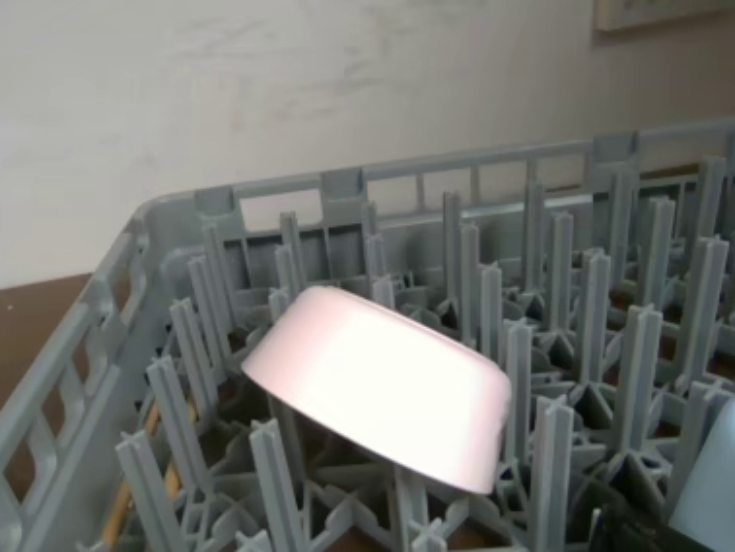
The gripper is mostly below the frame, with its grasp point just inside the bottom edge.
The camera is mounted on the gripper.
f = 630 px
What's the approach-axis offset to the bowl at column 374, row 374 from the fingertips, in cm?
About 13.5 centimeters.
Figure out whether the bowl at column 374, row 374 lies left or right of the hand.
Right.
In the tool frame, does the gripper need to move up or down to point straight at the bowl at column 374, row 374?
Down.
